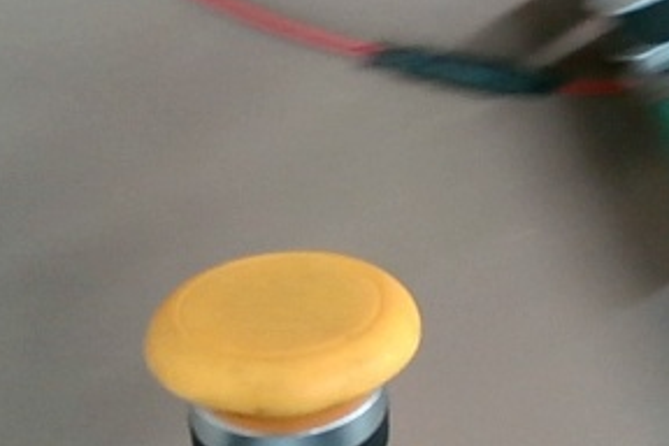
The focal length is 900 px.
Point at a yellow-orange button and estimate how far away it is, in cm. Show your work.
Pixel: (277, 335)
Endpoints: (147, 335), (419, 335)
Span in pixels = 419 - 147 = 272 px
Physical span ≈ 3.9 cm
Depth = focal length * physical span / span in pixels = 900 * 3.9 / 272 = 12.9 cm
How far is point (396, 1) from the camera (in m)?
0.267
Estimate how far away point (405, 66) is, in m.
0.270
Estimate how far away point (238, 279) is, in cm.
13.8
